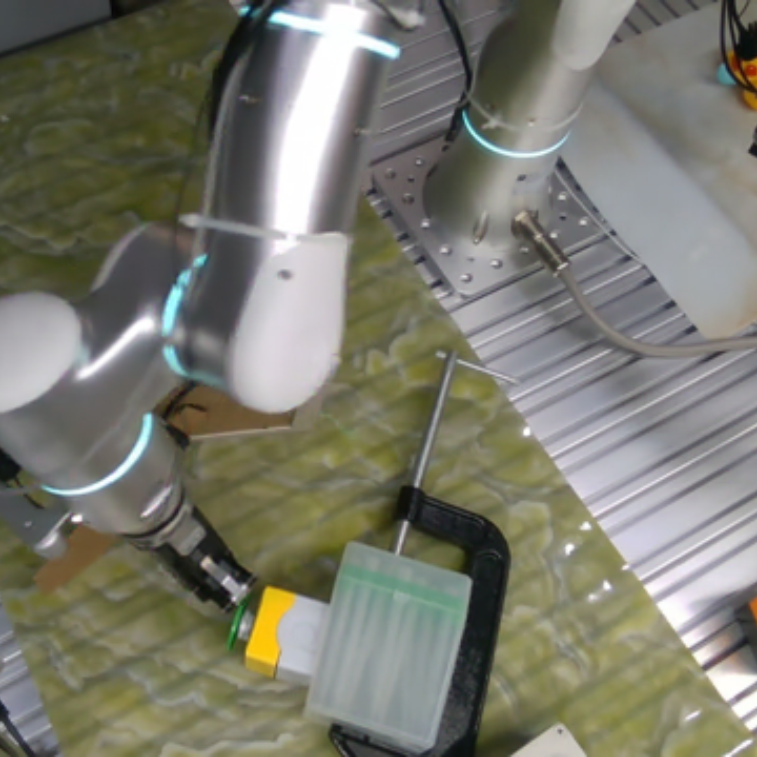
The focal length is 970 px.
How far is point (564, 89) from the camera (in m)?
0.996
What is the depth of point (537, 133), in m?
1.051
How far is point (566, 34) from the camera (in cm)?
91.7
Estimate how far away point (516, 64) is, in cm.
98.4
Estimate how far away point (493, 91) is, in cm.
102.8
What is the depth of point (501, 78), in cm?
100.9
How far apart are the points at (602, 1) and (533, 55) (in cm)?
9.4
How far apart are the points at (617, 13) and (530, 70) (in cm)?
9.4
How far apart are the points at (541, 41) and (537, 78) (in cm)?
4.7
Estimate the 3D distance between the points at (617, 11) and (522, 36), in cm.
9.0
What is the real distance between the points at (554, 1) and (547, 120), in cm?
16.4
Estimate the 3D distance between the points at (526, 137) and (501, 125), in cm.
3.1
